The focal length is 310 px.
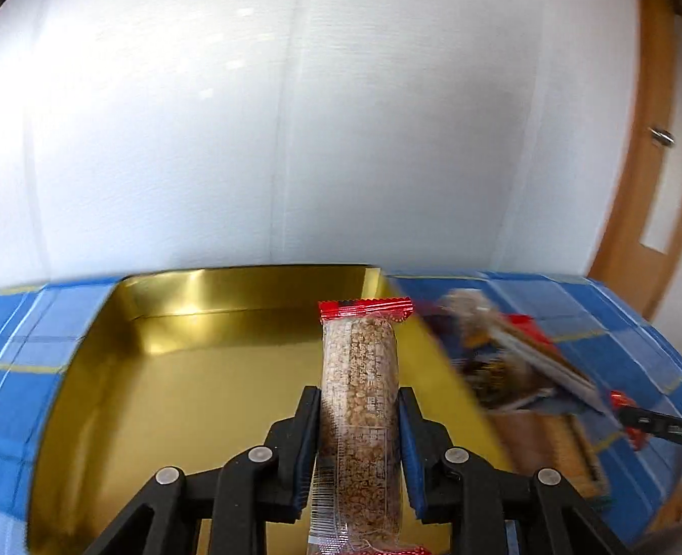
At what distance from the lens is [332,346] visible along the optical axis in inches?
4.57

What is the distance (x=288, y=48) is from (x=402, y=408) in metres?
0.392

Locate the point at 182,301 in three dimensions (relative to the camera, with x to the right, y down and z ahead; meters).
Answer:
(-0.165, 0.021, 0.292)

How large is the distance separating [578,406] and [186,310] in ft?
1.395

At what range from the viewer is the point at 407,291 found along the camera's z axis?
39.3 centimetres

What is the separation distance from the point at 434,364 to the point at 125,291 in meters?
0.297

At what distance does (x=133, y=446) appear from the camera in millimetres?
161

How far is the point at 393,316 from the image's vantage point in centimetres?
12.5

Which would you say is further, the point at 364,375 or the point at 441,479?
the point at 364,375

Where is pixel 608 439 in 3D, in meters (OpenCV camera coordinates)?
(0.268, 0.153, 0.191)

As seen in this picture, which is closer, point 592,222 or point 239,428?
point 239,428

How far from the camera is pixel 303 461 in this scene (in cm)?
7.2

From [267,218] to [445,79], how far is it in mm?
318

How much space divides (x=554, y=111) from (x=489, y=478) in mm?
605

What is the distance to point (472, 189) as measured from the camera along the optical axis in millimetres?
455

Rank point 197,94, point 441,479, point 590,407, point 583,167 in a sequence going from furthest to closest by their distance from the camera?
point 583,167
point 197,94
point 590,407
point 441,479

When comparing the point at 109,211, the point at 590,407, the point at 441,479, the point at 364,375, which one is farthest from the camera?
the point at 109,211

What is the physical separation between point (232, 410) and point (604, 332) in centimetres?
53.6

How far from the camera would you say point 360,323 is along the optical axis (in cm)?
11.8

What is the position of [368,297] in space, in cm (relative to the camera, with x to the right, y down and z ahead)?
(3.0, 2.2, 34.5)

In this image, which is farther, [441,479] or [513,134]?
[513,134]

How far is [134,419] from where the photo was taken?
181mm

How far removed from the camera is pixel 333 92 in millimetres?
342
